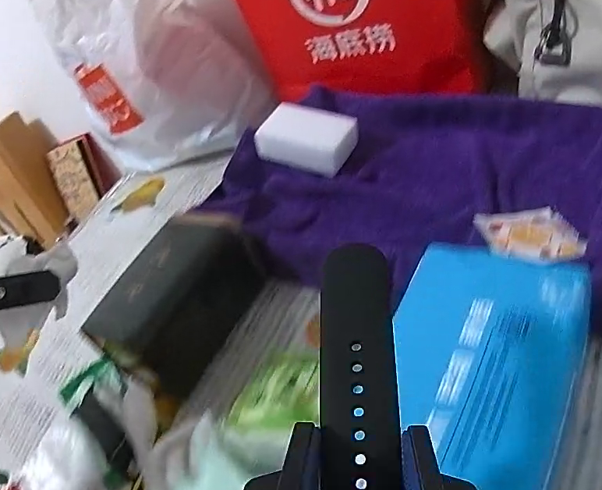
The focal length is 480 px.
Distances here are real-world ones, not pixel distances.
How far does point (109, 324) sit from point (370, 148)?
0.912 ft

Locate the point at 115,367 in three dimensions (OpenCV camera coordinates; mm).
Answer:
(-143, 88, 339)

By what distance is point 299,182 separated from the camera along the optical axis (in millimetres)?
424

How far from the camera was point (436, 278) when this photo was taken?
0.746 ft

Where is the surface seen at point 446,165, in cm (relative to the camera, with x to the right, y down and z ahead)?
(12.0, -7.0, 38.9)

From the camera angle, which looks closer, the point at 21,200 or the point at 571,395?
the point at 571,395

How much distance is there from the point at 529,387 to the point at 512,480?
3.9 cm

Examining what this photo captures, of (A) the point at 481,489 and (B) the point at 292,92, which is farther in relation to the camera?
(B) the point at 292,92

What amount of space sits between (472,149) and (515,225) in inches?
4.60

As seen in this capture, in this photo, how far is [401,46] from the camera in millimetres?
433

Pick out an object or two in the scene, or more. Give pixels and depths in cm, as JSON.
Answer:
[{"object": "black perforated rubber watch strap", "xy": [360, 402], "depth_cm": 11.4}]

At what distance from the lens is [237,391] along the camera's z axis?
300 millimetres

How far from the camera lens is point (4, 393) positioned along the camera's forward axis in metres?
0.41

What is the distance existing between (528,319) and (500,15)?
33.8 centimetres

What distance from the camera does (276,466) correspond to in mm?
202

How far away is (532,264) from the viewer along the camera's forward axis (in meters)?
0.21

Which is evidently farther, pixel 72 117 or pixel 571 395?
pixel 72 117

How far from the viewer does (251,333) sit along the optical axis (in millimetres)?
333
